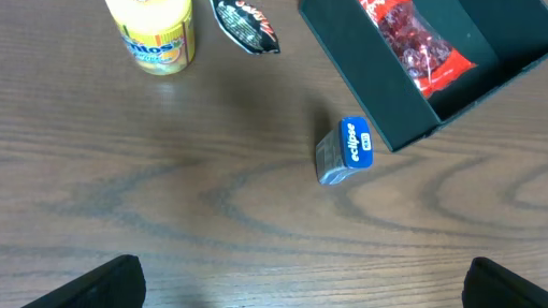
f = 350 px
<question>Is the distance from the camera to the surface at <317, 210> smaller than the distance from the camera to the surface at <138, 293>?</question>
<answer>no</answer>
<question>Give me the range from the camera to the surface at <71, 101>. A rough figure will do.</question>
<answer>30 cm</answer>
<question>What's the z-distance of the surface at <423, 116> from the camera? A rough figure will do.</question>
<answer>28 cm</answer>
